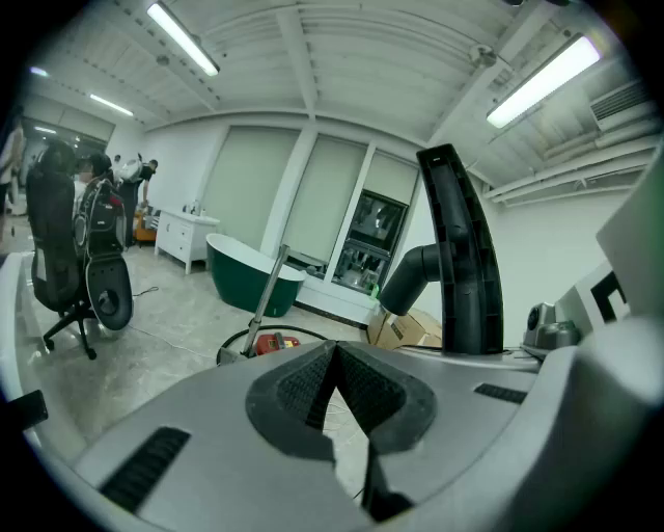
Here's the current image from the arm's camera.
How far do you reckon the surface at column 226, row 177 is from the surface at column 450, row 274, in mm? It's about 3055 millimetres.
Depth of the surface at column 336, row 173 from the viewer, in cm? That's 205.9 centimetres.
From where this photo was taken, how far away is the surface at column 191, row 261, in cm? About 170.1 centimetres from the camera.
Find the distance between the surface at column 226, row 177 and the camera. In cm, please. Roughly 208.2 centimetres.
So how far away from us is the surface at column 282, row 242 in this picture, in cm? That's 220.8 centimetres.
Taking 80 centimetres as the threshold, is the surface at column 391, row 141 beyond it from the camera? yes
